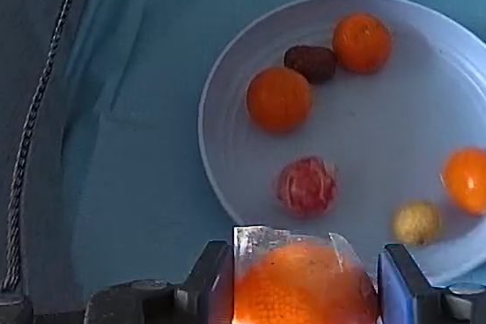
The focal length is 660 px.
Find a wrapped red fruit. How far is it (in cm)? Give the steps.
Location: (305, 187)
Edges: (278, 202), (335, 174)
Apparent span = √((335 - 278)² + (202 - 174)²) = 64 px
Actual span ≈ 3.4 cm
Distance from the camera = focal length × actual span / apparent span = 660 × 3.4 / 64 = 35.1 cm
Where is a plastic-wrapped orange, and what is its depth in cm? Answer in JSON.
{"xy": [303, 312], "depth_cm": 13.6}
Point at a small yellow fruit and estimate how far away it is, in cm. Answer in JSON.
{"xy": [414, 220], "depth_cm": 34.3}
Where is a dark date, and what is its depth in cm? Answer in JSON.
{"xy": [309, 62], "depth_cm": 40.4}
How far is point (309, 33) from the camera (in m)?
0.418
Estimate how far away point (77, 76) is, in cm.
39.6
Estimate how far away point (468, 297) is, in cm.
10.1
